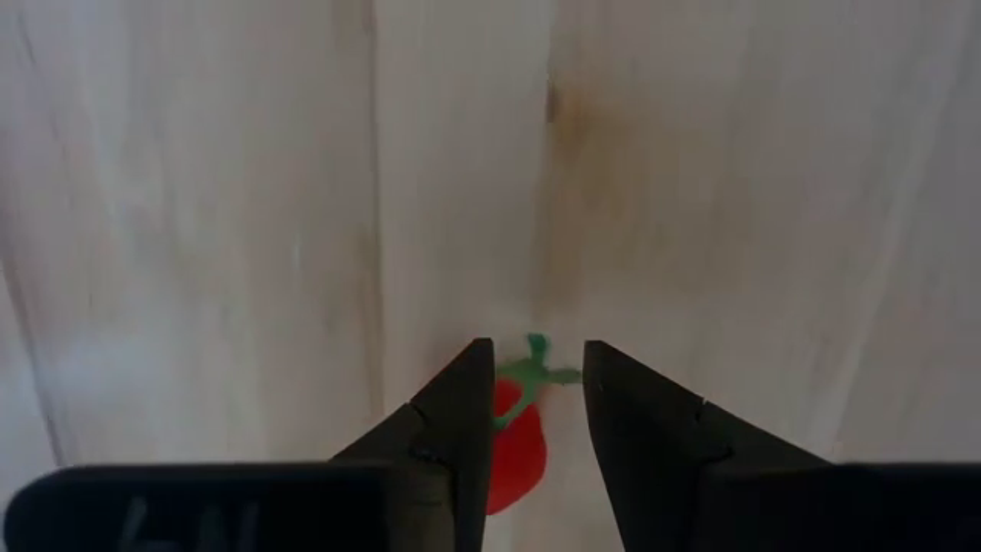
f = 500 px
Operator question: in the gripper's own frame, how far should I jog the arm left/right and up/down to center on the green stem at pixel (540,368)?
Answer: right 0.004 m; down 0.024 m
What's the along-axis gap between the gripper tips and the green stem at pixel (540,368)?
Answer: 0.041 m
